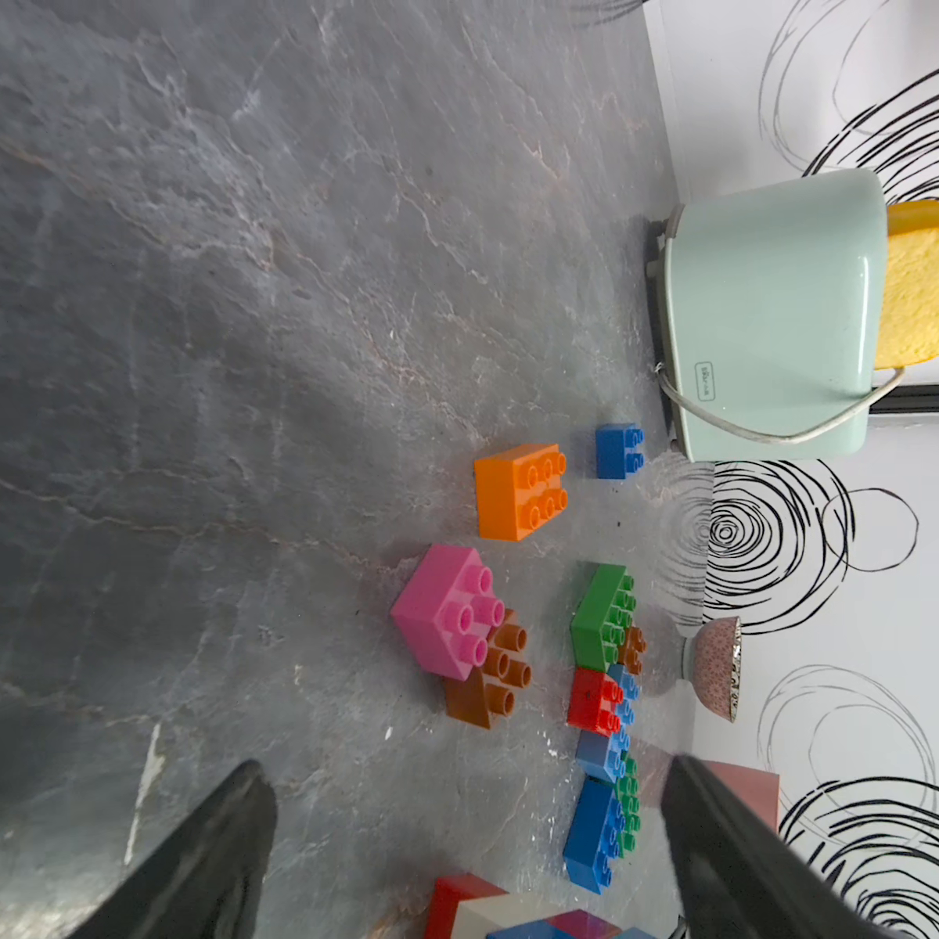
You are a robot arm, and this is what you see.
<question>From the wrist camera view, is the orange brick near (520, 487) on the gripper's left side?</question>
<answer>nope</answer>
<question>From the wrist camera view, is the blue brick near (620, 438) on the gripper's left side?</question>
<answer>nope</answer>
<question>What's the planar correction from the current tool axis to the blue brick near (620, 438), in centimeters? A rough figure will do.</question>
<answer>Move the gripper 10cm right and 5cm down.</answer>
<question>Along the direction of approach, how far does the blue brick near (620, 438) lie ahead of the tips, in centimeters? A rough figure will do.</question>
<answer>I'd say 26cm.</answer>
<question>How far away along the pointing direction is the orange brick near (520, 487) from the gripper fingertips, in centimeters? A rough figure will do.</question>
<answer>13cm from the fingertips.</answer>
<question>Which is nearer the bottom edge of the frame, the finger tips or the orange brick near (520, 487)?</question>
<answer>The finger tips are nearer the bottom of the frame than the orange brick near (520, 487).</answer>
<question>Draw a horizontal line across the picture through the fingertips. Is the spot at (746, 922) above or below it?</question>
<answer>The spot at (746, 922) appears below the fingertips in the picture.</answer>
